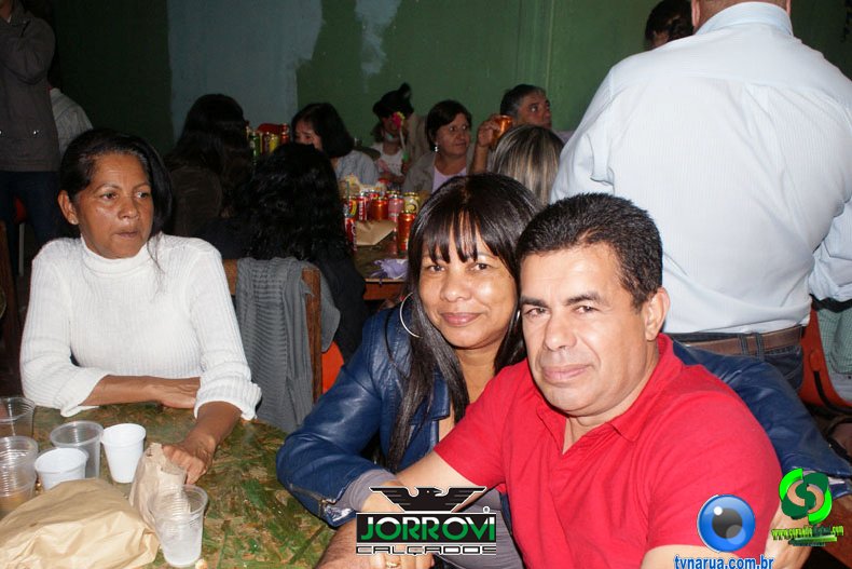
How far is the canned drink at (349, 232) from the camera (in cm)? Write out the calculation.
Opposite edges: (350, 217), (351, 248)
Actual span ≈ 11.3 cm
Span in pixels = √((351 - 350)² + (248 - 217)²) = 31 px
Focal length ≈ 780 px
Distance from the camera = focal length · actual span / span in pixels = 780 · 11.3 / 31 = 284.3 cm
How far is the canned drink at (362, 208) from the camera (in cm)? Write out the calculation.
Opposite edges: (363, 195), (361, 221)
Actual span ≈ 11.0 cm
Span in pixels = √((363 - 361)² + (221 - 195)²) = 26 px
Distance from the camera = focal length · actual span / span in pixels = 780 · 11.0 / 26 = 330.0 cm
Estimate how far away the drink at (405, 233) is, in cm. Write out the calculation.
Opposite edges: (408, 212), (398, 253)
Actual span ≈ 15.5 cm
Span in pixels = √((408 - 398)² + (253 - 212)²) = 42 px
Distance from the camera = focal length · actual span / span in pixels = 780 · 15.5 / 42 = 287.9 cm
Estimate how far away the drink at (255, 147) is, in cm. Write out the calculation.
Opposite edges: (255, 130), (254, 160)
Actual span ≈ 16.1 cm
Span in pixels = √((255 - 254)² + (160 - 130)²) = 30 px
Distance from the camera = focal length · actual span / span in pixels = 780 · 16.1 / 30 = 418.6 cm
